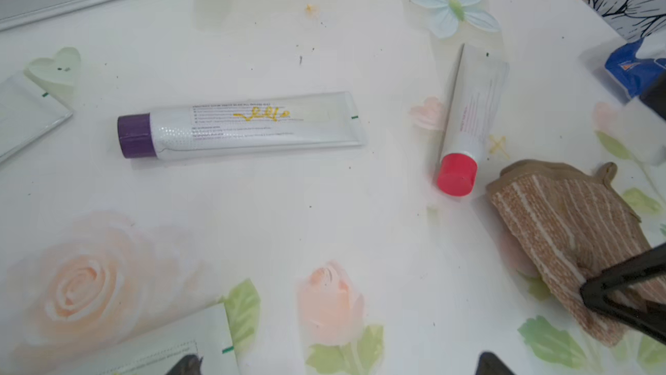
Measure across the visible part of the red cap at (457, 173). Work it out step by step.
Physical size ≈ 3.1 cm
Edge pixels: (452, 195), (462, 154)
Size in the image = √((462 - 452)² + (195 - 154)²) = 42 px
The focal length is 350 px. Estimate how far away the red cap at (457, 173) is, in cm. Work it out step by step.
Depth = focal length × physical size / size in the image = 350 × 3.1 / 42 = 25.8 cm
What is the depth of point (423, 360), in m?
0.228
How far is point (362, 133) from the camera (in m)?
0.278
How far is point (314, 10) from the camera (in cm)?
32.1
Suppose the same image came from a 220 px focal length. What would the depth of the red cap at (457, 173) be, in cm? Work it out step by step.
Depth = focal length × physical size / size in the image = 220 × 3.1 / 42 = 16.2 cm
